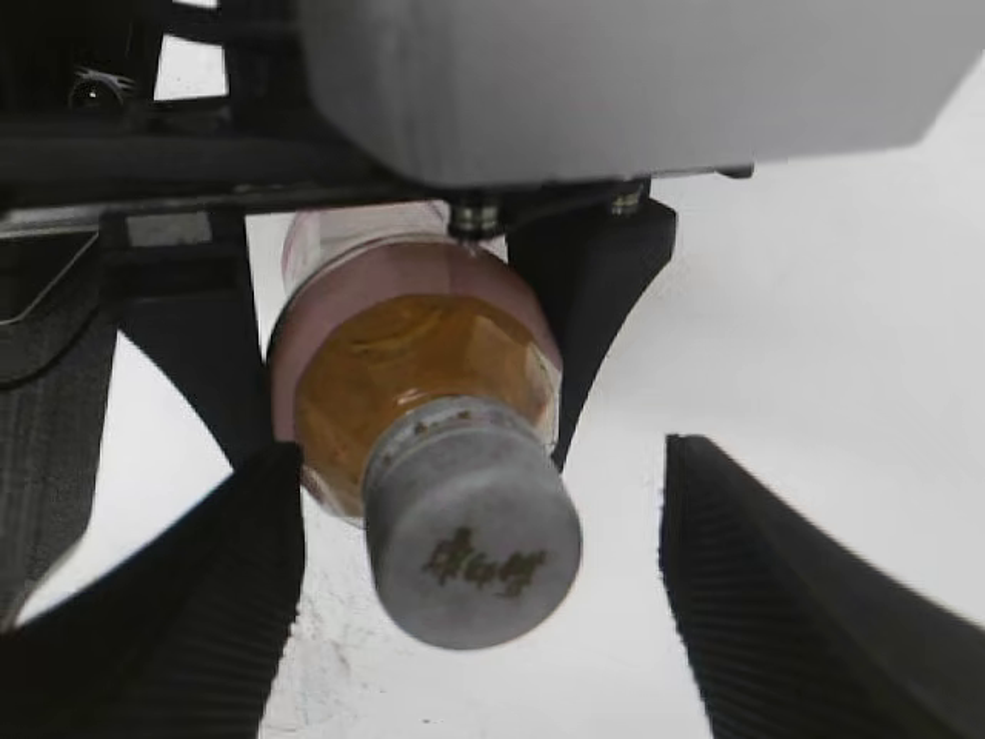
Q1. If I'm the end effector, what's the offset to the bottle from my fingertips? Roughly is fine.
A1. 1 centimetre to the left, 2 centimetres up and 1 centimetre forward, gripper frame.

Q2. The distance from the gripper fingertips to the grey cap is what? Roughly is fine.
A2. 3 centimetres away.

